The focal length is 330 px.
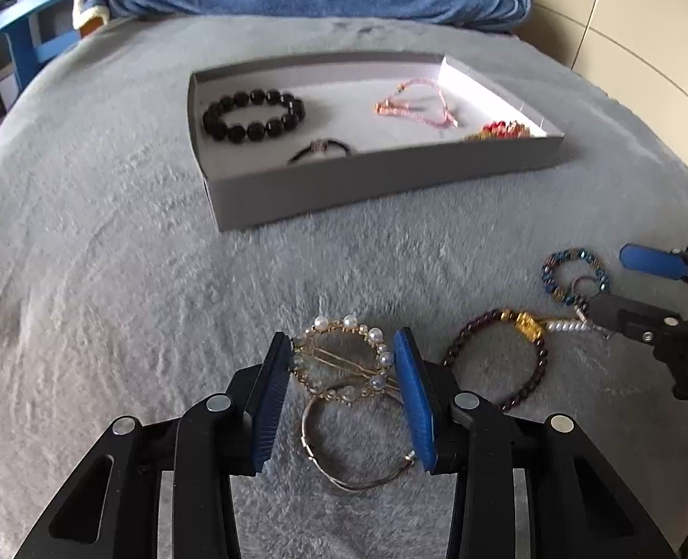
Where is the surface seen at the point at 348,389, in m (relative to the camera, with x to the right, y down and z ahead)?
(0.002, 0.044, 0.125)

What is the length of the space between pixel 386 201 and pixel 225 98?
6.97 inches

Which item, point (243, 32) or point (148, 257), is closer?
point (148, 257)

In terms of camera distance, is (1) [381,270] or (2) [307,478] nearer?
(2) [307,478]

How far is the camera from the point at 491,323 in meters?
0.153

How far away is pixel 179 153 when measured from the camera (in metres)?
0.212

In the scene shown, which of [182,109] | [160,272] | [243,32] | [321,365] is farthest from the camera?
[243,32]

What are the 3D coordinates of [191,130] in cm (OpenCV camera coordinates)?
(-9.3, -8.9, 16.9)

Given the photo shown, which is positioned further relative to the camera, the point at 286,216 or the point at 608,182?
the point at 608,182

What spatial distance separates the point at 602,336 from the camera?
0.496 ft

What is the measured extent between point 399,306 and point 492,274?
0.062 metres

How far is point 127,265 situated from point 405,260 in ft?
0.499

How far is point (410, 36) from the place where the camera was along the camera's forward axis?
50.8 centimetres

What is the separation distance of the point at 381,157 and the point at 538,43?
1.797 meters

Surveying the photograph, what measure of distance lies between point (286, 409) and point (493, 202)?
0.617ft

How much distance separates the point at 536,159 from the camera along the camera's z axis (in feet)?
0.764

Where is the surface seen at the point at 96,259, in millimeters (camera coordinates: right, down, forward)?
(-143, -9, 150)

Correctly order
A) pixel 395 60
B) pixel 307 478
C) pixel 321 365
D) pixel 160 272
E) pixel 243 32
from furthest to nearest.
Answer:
1. pixel 243 32
2. pixel 395 60
3. pixel 160 272
4. pixel 321 365
5. pixel 307 478

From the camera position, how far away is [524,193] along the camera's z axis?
22.3 centimetres

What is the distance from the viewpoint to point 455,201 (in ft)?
0.667

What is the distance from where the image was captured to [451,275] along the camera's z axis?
168mm

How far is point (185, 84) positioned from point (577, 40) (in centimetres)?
166.4

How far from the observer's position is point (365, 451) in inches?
4.53
